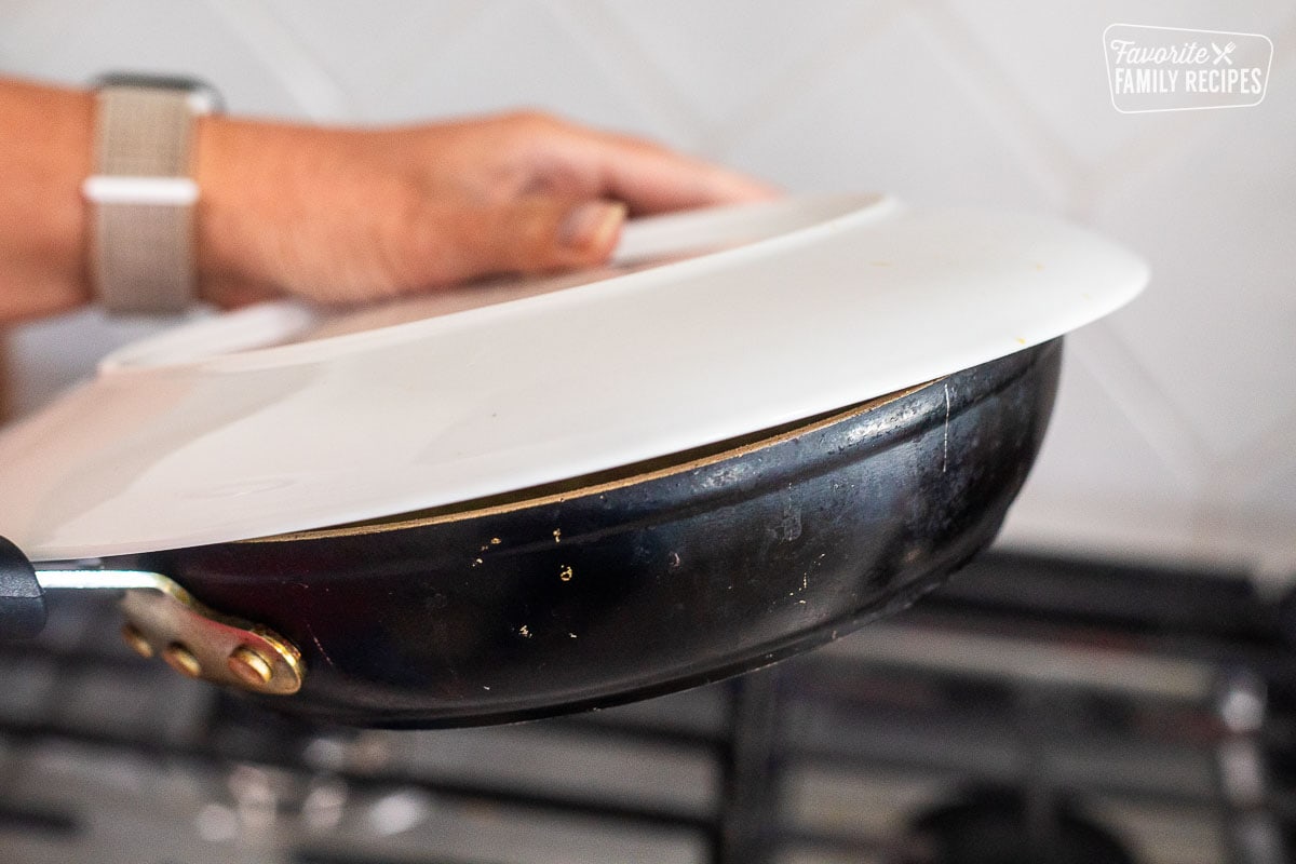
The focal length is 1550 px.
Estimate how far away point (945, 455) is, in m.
0.274
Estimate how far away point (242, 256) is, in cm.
43.4
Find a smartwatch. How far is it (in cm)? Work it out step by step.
Position in the image: (144, 192)
Opposite edges: (138, 311), (149, 76)
Span in the image = √((149 − 138)² + (311 − 76)²) = 235 px
Actual span ≈ 6.3 cm
Depth = focal length × actual span ÷ span in the image = 1550 × 6.3 ÷ 235 = 41.6 cm
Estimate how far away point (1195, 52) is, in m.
0.307
